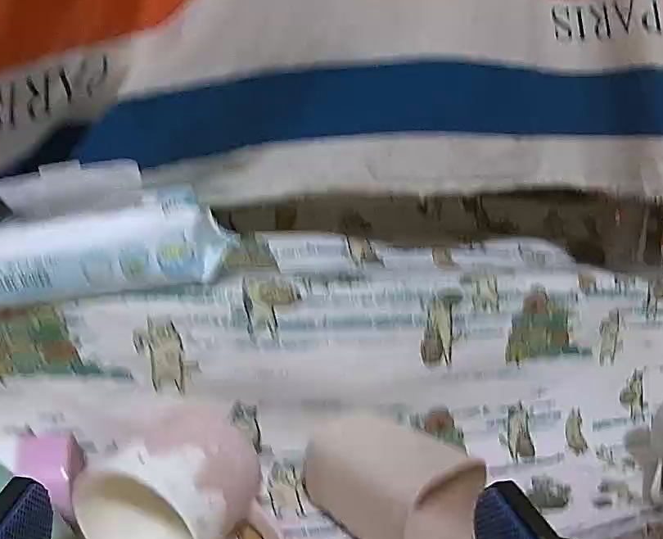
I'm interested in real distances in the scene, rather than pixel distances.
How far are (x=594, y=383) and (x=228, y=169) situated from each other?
38.6 centimetres

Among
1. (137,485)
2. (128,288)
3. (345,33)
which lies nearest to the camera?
(137,485)

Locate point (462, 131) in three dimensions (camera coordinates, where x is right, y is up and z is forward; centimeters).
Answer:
(10.9, 11.4, 39.3)

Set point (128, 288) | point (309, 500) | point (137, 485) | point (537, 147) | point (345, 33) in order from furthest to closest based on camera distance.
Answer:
point (537, 147)
point (345, 33)
point (309, 500)
point (128, 288)
point (137, 485)

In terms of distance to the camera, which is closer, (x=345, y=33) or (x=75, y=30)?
(x=75, y=30)

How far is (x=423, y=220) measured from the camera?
52.8cm

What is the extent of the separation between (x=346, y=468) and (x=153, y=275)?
169 mm

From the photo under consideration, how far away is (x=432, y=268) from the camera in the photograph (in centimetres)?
42.0

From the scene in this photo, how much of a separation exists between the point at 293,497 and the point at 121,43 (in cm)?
37.7

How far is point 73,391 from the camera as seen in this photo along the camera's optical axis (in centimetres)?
30.3

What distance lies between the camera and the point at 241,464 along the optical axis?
269mm

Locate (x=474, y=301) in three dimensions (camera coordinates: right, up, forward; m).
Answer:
(0.109, -0.022, 0.374)

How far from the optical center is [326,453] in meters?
0.303

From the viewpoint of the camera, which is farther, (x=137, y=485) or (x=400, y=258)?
(x=400, y=258)

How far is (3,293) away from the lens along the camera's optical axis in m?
0.268

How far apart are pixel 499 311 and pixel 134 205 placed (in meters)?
0.285

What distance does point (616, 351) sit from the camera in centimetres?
43.3

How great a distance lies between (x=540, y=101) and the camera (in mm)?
416

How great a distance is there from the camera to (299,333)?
1.109 feet

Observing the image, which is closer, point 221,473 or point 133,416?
point 221,473

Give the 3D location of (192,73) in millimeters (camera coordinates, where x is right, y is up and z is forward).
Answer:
(-99, 151, 350)

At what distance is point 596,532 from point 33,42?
510 mm

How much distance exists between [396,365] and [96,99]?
1.025ft
